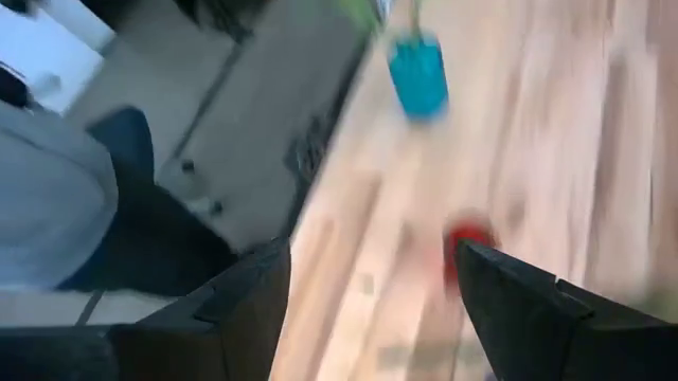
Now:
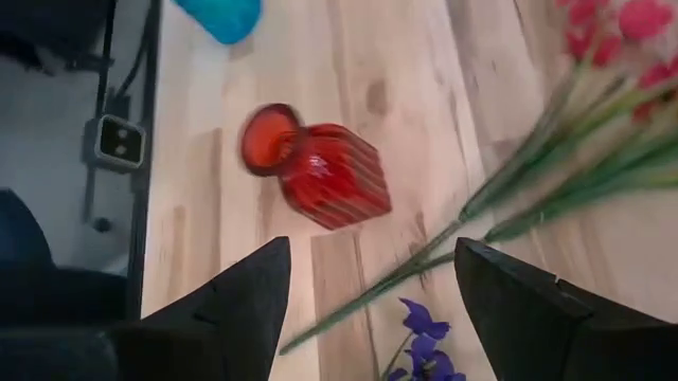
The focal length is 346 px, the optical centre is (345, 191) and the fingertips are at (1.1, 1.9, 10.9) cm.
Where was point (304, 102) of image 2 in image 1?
[457, 189]
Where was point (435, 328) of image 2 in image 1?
out of view
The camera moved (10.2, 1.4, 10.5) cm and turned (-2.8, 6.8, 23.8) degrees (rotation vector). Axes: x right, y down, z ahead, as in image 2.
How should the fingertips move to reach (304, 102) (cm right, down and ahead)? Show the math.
Same point in image 1: (457, 189)
Lens distortion: small
Corrected for the turn = (457, 189) rotated by (2.8, -6.8, -23.8) degrees = (401, 137)
Parallax in x = 401 - 304 = 97 px
Pixels from centre = 401 - 345 = 56 px
Depth = (focal length * move right - pixels from centre * move ahead) / parallax = (346 * 10.2 - 56 * 10.5) / 97 = (3529.2 - 588) / 97 = 2941.2 / 97 = 30.3 cm
Right of the camera = (x - centre x) * depth / focal length = (304 - 345) * 30.3 / 346 = -3.6 cm
Down from the camera = (y - centre y) * depth / focal length = (102 - 191) * 30.3 / 346 = -7.8 cm
Offset = (right, down, depth) - fingertips = (-3.6, -7.8, 30.3) - (1.1, 1.9, 10.9) = (-4.7, -9.7, 19.4) cm
Between the fingers? no
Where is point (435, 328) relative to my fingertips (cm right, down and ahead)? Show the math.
Same point in image 1: out of view, so can't triangulate
Depth ≈ 21.5 cm
Right of the camera = (x - centre x) * depth / focal length = (435 - 345) * 21.5 / 346 = 5.6 cm
Down from the camera = (y - centre y) * depth / focal length = (328 - 191) * 21.5 / 346 = 8.5 cm
Offset = (right, down, depth) - fingertips = (5.6, 8.5, 21.5) - (1.1, 1.9, 10.9) = (4.5, 6.6, 10.6) cm
Between the fingers? no
